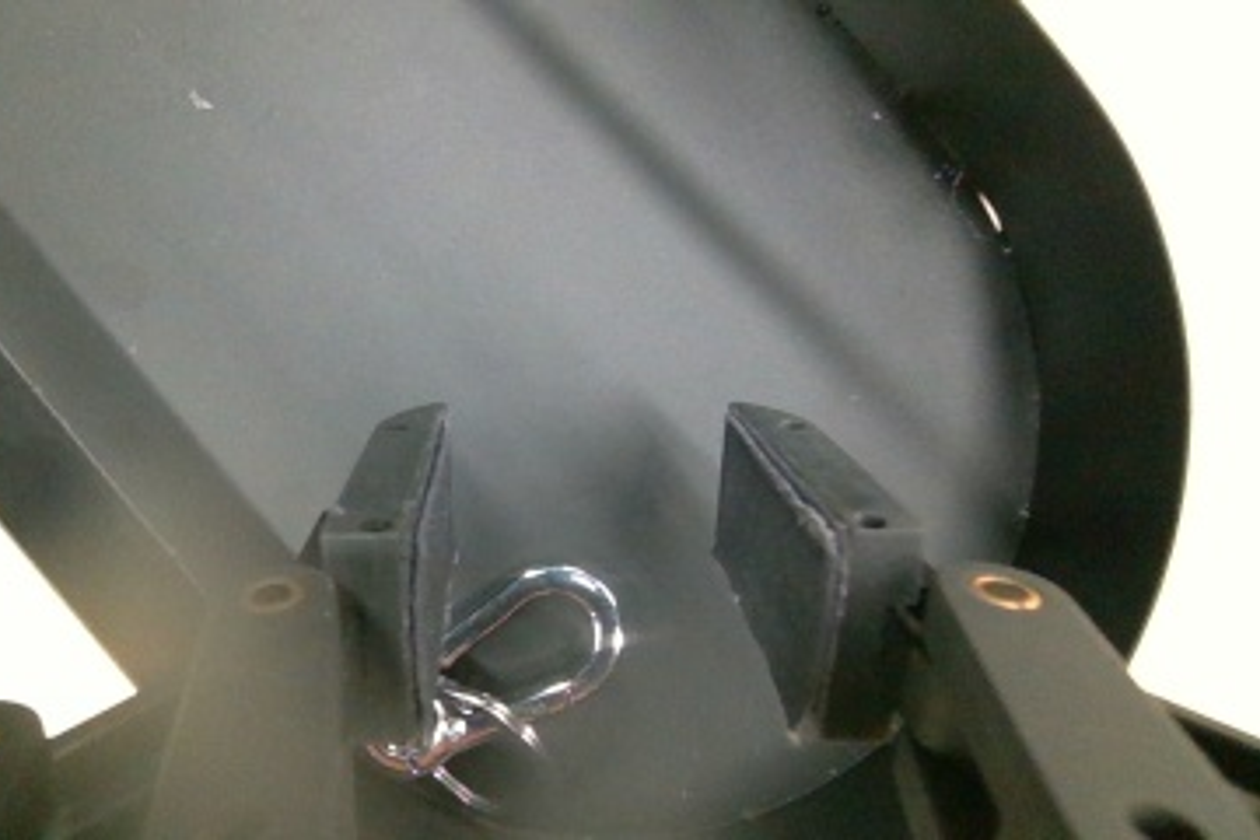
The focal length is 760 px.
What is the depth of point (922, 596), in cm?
7.2
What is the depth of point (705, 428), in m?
0.13
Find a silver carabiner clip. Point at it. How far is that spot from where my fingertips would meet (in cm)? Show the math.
Where the fingertips would meet: pixel (580, 463), depth ≈ 11.2 cm
Silver carabiner clip: pixel (477, 715), depth ≈ 13.3 cm
Forward = object depth - fingertip depth = 13.3 - 11.2 = 2.1 cm
Right of the fingertips ≈ -1.6 cm
Down from the fingertips ≈ 4.5 cm
Straight-line distance = √(forward² + right² + down²) = √(2.1² + (-1.6)² + 4.5²) = 5.2 cm
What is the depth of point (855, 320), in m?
0.13
